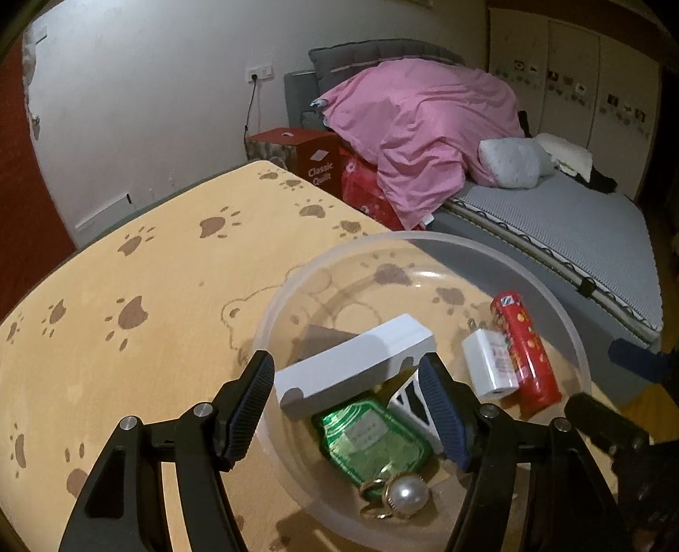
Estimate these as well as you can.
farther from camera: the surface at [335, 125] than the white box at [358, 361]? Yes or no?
Yes.
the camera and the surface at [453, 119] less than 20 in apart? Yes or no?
No.
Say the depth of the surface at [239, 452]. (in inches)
Around 2.6 in.
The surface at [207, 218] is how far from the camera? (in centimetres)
Around 31.6 cm.
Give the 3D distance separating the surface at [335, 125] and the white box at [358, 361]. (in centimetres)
Around 142.5 cm.
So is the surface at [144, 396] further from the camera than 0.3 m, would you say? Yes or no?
No.
